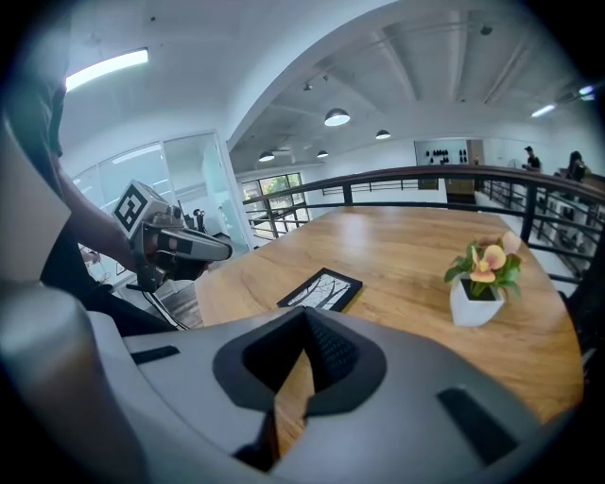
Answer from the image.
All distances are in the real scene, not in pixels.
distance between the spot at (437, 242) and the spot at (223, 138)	10.0 ft
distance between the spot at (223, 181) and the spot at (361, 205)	8.0 ft
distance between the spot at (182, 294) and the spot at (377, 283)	8.5 ft
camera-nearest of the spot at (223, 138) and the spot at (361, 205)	the spot at (361, 205)
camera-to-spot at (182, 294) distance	5.6 ft
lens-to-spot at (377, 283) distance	0.9 ft
